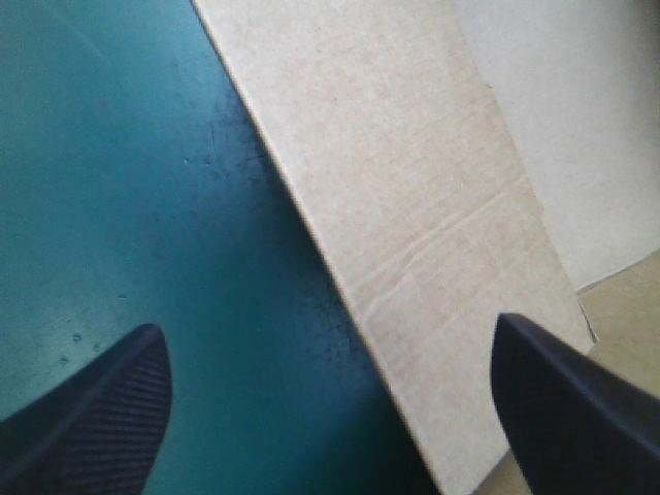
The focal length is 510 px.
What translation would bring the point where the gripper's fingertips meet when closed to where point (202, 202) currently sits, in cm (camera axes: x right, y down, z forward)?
(-6.2, -4.1, 13.1)

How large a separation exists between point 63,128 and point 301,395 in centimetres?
17.5

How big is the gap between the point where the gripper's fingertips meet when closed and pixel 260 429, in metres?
0.163

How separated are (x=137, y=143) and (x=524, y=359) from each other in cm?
20.5

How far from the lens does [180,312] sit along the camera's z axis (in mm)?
253

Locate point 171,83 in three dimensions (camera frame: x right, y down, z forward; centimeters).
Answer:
(-7.4, -6.7, 24.7)

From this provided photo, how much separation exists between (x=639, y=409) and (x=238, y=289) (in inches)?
7.87

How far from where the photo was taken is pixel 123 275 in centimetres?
25.0

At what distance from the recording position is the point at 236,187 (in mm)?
252

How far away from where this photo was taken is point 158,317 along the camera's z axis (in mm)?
252

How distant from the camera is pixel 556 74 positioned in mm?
256

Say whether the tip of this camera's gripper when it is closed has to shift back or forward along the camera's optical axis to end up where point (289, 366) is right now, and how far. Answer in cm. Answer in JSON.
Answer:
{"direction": "forward", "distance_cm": 14.0}

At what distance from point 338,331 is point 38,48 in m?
0.199

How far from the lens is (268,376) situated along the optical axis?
0.259m

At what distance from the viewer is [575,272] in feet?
0.868

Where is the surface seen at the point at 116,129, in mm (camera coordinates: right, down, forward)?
(-100, -45, 246)

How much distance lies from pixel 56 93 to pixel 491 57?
0.210 metres

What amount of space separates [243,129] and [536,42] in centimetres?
15.0

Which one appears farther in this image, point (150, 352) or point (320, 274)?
point (320, 274)

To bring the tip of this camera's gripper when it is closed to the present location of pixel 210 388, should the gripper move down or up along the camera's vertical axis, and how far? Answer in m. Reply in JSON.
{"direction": "down", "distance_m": 0.052}

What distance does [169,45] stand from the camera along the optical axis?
0.816 ft

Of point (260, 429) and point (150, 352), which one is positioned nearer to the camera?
point (150, 352)

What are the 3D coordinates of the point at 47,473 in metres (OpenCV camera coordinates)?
(-0.038, 0.034, 0.070)

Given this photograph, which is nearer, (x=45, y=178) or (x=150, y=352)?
(x=150, y=352)

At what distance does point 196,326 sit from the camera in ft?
0.833
